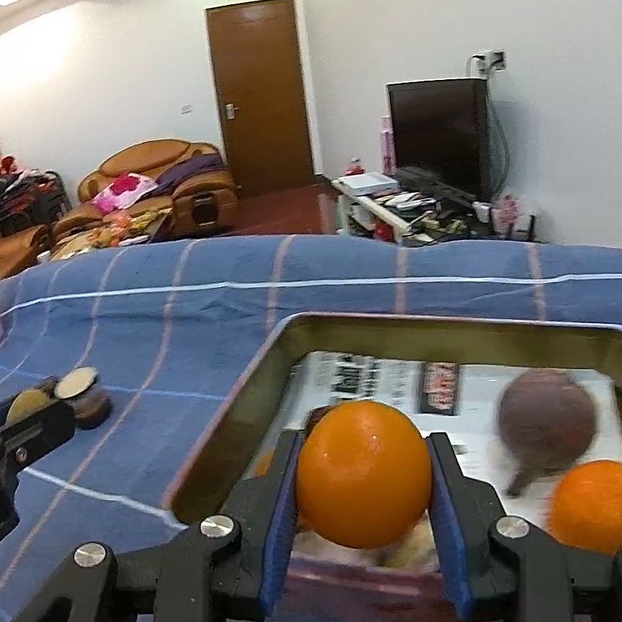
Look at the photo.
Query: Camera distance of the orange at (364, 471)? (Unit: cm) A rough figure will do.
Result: 10 cm
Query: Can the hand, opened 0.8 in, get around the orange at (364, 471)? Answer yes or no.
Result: no
